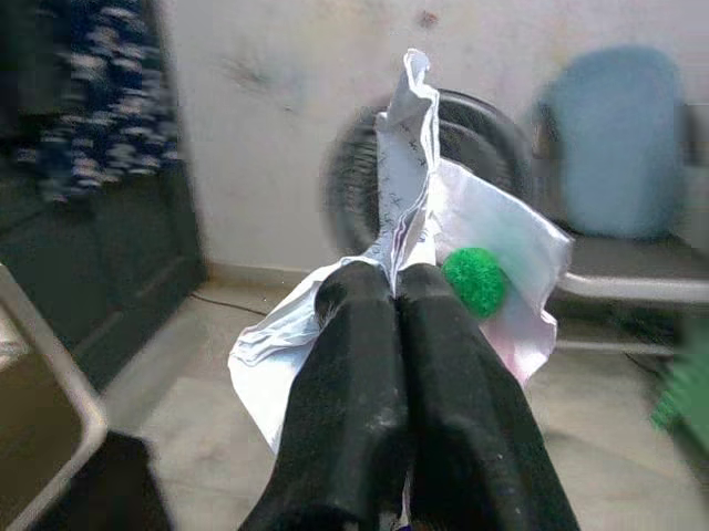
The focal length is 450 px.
the green ball at <475, 279> z-depth: 12 centimetres
Euclidean the crumpled white wrapper at <443, 221>–the surface at <44, 83>: 98 centimetres
distance from camera to the crumpled white wrapper at <443, 221>: 12 centimetres
distance from camera to the surface at <126, 111>: 106 centimetres
range to the surface at <36, 75>: 82 centimetres
